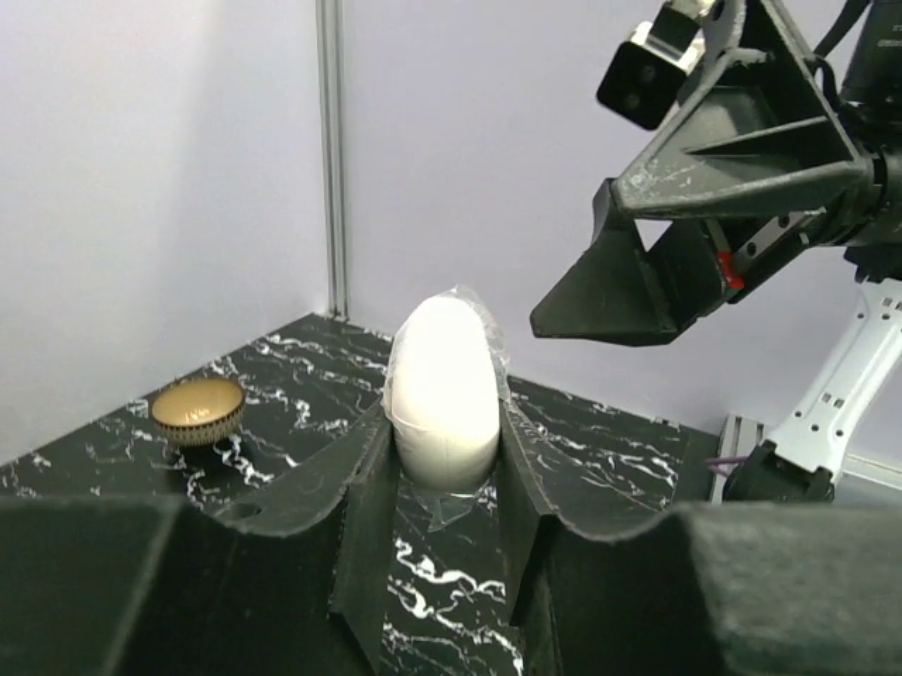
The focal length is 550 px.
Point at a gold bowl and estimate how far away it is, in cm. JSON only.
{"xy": [199, 411], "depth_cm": 69.8}
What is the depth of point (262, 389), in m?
0.818
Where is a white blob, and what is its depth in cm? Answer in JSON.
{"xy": [443, 397], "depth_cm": 11.9}
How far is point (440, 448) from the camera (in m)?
0.118
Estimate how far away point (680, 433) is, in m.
0.780
